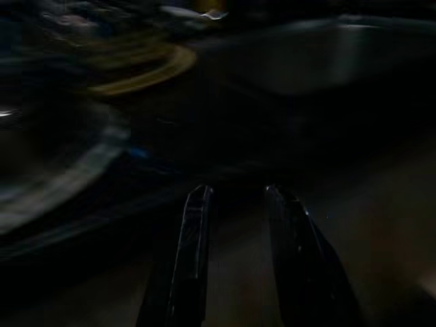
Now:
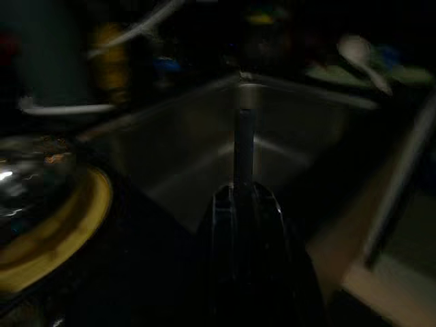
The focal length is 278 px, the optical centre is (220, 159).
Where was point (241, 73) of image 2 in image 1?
[347, 14]
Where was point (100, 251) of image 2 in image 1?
[183, 84]
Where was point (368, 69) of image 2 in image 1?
out of view
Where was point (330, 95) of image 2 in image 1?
out of view
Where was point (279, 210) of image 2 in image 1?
on the gripper
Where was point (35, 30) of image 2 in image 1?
out of view
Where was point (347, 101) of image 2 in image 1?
out of view
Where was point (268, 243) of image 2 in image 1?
on the gripper
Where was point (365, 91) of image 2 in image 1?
out of view
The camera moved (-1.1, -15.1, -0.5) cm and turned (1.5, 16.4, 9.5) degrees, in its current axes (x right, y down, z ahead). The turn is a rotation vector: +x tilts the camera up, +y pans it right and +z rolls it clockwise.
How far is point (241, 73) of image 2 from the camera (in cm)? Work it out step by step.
Match in image 1: (347, 14)
Lens distortion: small
Without the rotation = (347, 14) rotated by (-1.5, -16.4, -9.5) degrees = (237, 22)
Parallax in y = 22 − 73 = -51 px
Pixels from centre = 22 − 159 = -137 px
Depth = (focal length × move down − pixels from centre × move ahead) ÷ parallax = (278 × (-15.1) − (-137) × (-0.5)) ÷ (-51) = (-4197.8 − 68.5) ÷ (-51) = -4266.3 ÷ (-51) = 83.7 cm
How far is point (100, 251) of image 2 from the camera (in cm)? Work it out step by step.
Match in image 1: (183, 84)
Lens distortion: small
Without the rotation = (183, 84) rotated by (-1.5, -16.4, -9.5) degrees = (84, 100)
Parallax in y = 100 − 251 = -151 px
Pixels from centre = 100 − 159 = -59 px
Depth = (focal length × move down − pixels from centre × move ahead) ÷ parallax = (278 × (-15.1) − (-59) × (-0.5)) ÷ (-151) = (-4197.8 − 29.5) ÷ (-151) = -4227.3 ÷ (-151) = 28.0 cm
